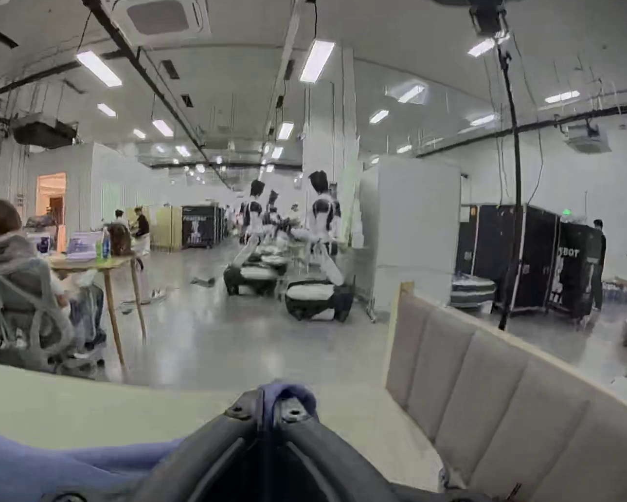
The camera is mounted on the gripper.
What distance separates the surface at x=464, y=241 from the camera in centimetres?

397 cm

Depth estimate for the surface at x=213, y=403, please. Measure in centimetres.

70 cm

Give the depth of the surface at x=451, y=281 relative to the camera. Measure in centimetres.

310 cm

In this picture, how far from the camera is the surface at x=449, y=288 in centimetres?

310 cm

